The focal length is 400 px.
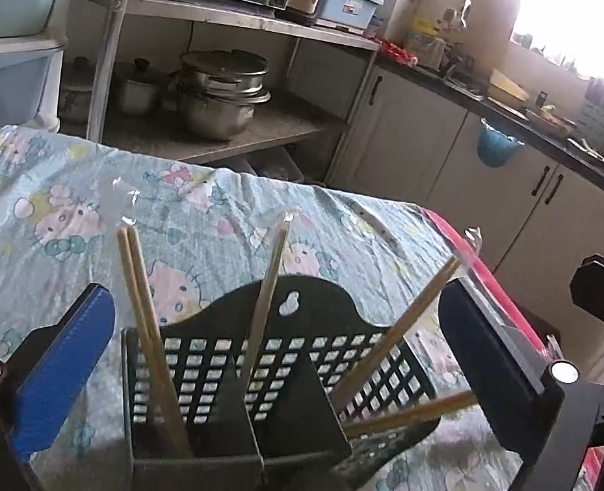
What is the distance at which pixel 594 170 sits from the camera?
1.188 metres

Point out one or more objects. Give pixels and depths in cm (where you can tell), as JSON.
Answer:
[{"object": "cartoon-print cloth", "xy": [44, 222], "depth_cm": 37.1}, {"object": "black slotted utensil holder", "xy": [252, 391]}]

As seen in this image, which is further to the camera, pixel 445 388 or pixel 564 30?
pixel 564 30

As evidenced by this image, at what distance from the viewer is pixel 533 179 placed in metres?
1.309

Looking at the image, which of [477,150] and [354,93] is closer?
[477,150]

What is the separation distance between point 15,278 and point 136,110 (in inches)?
29.79

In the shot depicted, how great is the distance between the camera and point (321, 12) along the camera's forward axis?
43.48 inches

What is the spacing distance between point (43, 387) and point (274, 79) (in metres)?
1.720

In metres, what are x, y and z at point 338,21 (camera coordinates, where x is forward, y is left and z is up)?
(1.209, -0.136, 0.751)

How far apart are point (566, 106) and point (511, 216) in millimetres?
730

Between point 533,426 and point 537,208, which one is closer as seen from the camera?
point 533,426

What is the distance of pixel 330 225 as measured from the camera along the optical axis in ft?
1.897

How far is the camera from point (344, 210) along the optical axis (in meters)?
0.632

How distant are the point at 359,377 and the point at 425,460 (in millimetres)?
128

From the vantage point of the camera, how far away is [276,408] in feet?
0.885

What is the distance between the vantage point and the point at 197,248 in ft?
1.444

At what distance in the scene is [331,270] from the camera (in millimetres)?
495

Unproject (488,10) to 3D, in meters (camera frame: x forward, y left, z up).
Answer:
(1.568, -0.952, 1.098)
